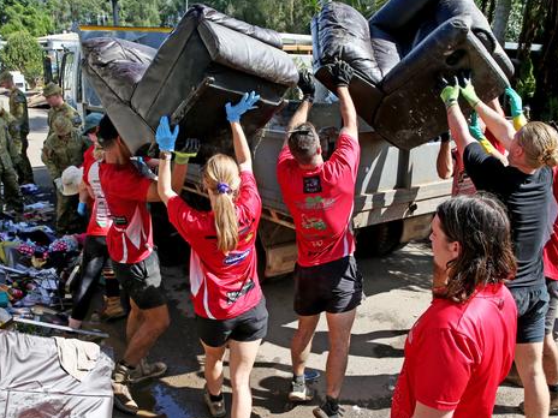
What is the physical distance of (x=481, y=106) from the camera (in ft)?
9.68

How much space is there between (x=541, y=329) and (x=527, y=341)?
111mm

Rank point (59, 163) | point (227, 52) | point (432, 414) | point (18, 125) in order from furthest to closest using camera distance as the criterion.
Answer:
point (18, 125)
point (59, 163)
point (227, 52)
point (432, 414)

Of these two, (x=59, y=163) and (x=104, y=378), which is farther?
(x=59, y=163)

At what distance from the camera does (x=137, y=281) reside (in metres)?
3.35

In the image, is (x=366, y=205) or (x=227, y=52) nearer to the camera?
(x=227, y=52)

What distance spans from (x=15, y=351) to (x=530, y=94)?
6576 mm

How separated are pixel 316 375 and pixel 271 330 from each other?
0.75 m

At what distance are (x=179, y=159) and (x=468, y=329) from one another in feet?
6.05

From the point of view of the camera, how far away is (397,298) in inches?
198

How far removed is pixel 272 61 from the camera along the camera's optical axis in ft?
9.63

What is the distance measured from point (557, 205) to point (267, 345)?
2275 mm

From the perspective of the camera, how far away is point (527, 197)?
2614 mm

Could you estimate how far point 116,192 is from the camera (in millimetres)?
3226

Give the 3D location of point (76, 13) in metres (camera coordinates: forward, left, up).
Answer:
(67.44, 26.13, 25.19)

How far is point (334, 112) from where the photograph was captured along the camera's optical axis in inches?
194

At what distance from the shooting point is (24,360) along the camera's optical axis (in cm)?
279

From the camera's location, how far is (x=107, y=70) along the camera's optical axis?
3163 mm

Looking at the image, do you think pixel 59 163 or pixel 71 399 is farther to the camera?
pixel 59 163

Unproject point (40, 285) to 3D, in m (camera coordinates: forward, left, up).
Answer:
(4.72, 2.16, -0.69)

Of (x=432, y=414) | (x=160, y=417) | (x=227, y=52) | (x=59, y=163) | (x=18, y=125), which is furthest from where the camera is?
(x=18, y=125)

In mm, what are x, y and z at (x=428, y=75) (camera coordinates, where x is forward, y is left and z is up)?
(3264, -912, 818)

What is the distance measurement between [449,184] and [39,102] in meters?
18.2
